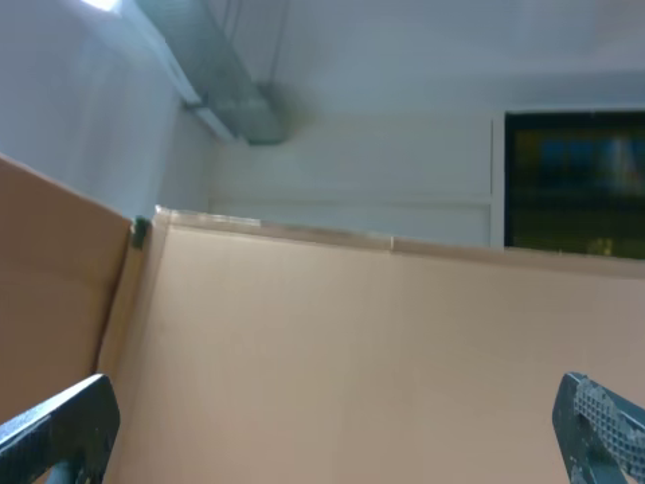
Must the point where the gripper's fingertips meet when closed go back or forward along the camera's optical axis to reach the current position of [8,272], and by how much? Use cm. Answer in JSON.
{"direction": "forward", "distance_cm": 55.2}

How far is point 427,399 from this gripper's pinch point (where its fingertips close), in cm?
75.1

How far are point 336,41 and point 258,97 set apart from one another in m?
0.552

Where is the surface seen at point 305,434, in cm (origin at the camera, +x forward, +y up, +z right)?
(79.8, -35.4, -3.0)

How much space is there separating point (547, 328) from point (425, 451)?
31.1 centimetres

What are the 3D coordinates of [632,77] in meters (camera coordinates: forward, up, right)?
(2.261, 0.886, 1.666)

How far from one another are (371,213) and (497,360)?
1977mm

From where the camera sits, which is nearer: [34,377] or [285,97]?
[34,377]

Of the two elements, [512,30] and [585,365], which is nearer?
[585,365]

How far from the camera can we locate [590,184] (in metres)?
2.443

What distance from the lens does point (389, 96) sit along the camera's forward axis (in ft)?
9.105

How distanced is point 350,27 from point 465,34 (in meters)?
0.620

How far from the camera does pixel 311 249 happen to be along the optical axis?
0.903 meters

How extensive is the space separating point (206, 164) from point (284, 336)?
2394mm

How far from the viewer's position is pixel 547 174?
2.520 metres

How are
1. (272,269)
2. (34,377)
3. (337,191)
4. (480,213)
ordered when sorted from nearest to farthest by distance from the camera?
1. (34,377)
2. (272,269)
3. (480,213)
4. (337,191)

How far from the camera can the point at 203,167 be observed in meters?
2.995

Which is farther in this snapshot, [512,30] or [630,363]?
[512,30]

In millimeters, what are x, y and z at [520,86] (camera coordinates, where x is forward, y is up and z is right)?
(2477, 901, 1151)

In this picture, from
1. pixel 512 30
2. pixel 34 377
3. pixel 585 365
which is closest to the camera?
pixel 34 377

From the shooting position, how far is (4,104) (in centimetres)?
223.3

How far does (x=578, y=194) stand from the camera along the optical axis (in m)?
2.447

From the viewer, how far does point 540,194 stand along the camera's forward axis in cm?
250.1

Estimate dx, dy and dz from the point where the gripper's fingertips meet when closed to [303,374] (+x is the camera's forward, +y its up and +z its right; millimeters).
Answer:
(735, -218, -39)

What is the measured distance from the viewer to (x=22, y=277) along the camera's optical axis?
668mm

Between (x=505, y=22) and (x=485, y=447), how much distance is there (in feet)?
6.921

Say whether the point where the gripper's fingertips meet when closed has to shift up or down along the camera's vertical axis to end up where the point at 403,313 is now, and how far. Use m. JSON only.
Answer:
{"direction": "down", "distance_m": 0.104}
